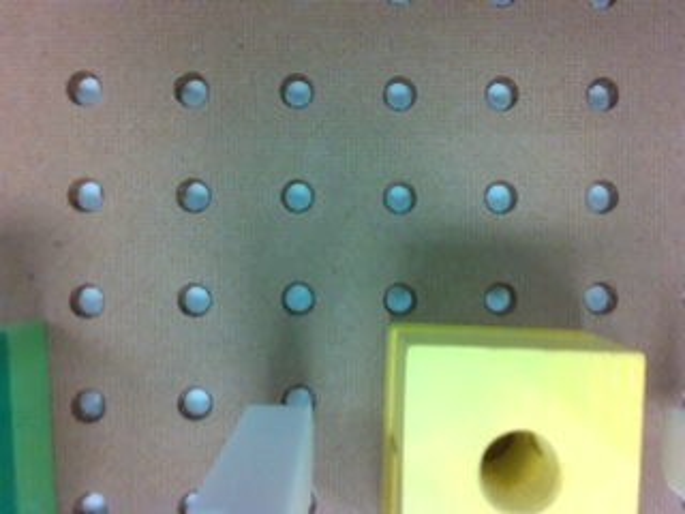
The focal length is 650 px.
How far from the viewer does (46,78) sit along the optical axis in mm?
158

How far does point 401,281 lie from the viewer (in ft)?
0.54

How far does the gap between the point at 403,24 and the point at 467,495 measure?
110 mm

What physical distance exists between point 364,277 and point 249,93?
0.174 feet

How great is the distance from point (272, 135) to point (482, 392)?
0.256ft

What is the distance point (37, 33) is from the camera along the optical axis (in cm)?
15.8

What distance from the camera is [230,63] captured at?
0.525ft

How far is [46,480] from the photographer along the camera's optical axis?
0.505 feet

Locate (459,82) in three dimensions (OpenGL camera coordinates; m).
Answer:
(0.028, 0.043, -0.163)

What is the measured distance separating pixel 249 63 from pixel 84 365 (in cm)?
8.3

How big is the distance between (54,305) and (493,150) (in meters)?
0.11

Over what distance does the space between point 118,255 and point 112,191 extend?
0.02 m

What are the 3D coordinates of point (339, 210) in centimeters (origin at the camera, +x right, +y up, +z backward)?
(-0.1, 1.1, -16.2)

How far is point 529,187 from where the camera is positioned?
164 millimetres

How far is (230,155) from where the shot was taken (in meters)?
0.16

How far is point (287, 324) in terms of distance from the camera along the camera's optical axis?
0.16m

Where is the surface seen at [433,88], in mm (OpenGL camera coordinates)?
(22, 41, -163)

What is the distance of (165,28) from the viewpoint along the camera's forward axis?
0.16 m
